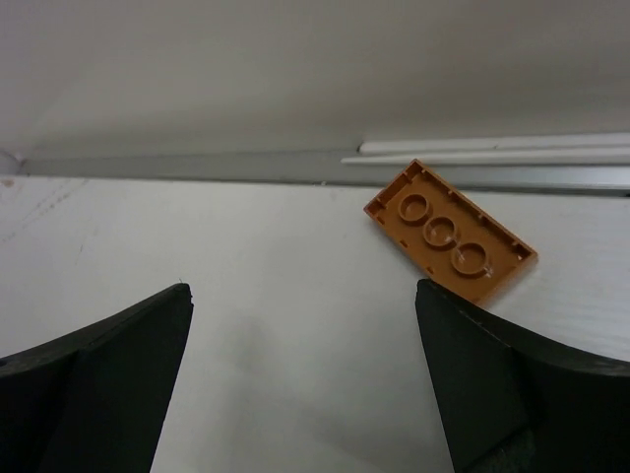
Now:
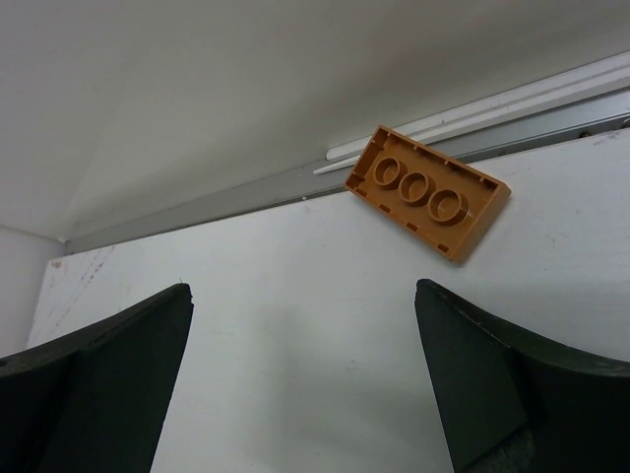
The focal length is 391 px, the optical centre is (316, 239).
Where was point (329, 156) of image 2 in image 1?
[363, 148]
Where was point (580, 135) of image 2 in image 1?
[626, 195]
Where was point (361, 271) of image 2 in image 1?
[382, 273]
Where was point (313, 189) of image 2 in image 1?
[336, 177]
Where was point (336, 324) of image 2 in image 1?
[342, 320]
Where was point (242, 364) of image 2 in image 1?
[223, 338]
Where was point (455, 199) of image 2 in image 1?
moved
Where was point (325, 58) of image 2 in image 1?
[406, 49]
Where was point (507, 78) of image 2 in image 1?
[571, 122]
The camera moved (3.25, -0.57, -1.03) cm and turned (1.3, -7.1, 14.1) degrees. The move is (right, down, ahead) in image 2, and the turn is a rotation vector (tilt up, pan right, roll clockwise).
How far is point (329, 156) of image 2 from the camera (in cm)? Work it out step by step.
Match in image 1: (363, 148)
Lens distortion: small
Without the rotation = (363, 148) rotated by (-1.3, 7.1, -14.1) degrees = (389, 141)
Parallax in x = 389 - 329 = 60 px
Pixels from centre = 389 - 316 = 73 px
Depth = (focal length * move right - pixels from centre * move ahead) / parallax = (391 * 3.25 - 73 * (-1.03)) / 60 = (1270.75 - (-75.19)) / 60 = 1345.94 / 60 = 22.4 cm
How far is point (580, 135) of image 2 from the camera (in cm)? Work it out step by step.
Match in image 1: (626, 195)
Lens distortion: small
Without the rotation = (626, 195) rotated by (-1.3, 7.1, -14.1) degrees = (689, 111)
Parallax in x = 689 - 580 = 109 px
Pixels from centre = 689 - 316 = 373 px
Depth = (focal length * move right - pixels from centre * move ahead) / parallax = (391 * 3.25 - 373 * (-1.03)) / 109 = (1270.75 - (-384.19)) / 109 = 1654.94 / 109 = 15.2 cm
